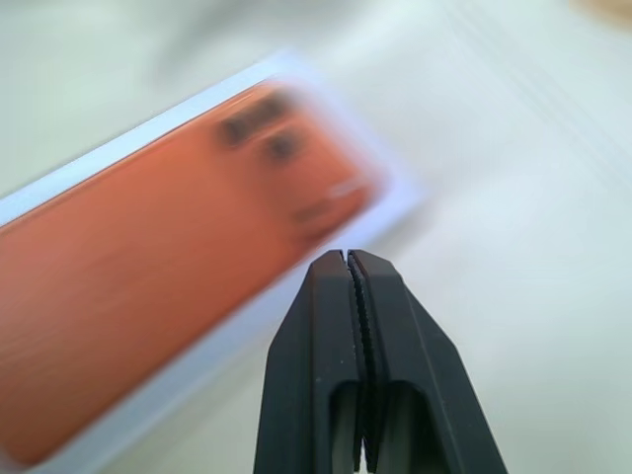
Q: If I'm looking through this camera, how far away is point [288, 329], in millimetres? Tell me briefly.
A: 70 millimeters.
Q: Compute the depth of point [400, 347] in camera coordinates. Report lengths in millimetres. Tell me briefly.
A: Maybe 63 millimeters.
Q: Report the depth value at point [370, 284]. Report lengths in millimetres. Tell me briefly.
A: Maybe 75 millimeters.
Q: depth from camera for point [402, 288]
Report lengths in millimetres. Tell me briefly.
A: Close to 74 millimeters.
